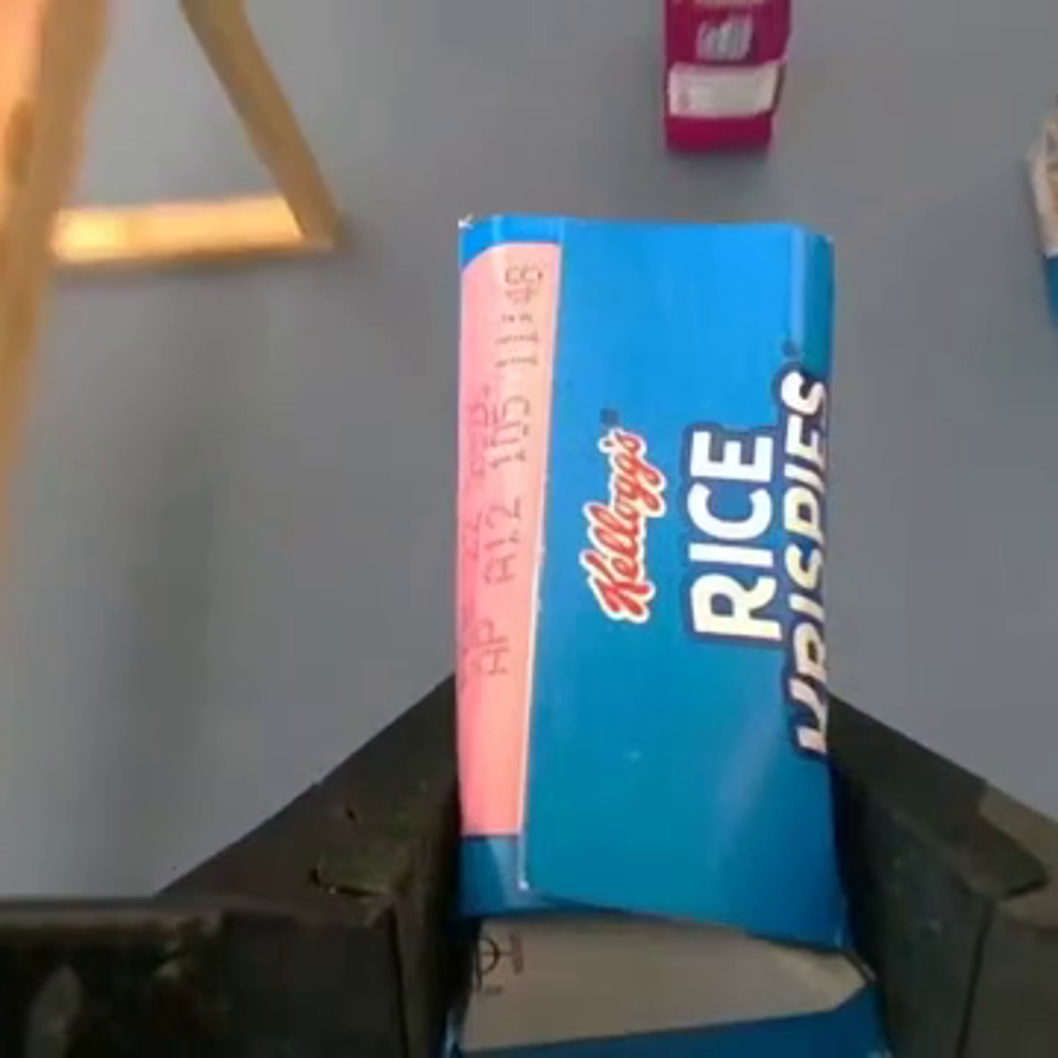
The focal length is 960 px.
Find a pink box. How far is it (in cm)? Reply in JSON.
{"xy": [742, 89], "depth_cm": 32.1}
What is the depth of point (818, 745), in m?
0.08
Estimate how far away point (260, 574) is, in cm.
31.7
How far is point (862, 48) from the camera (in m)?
0.36
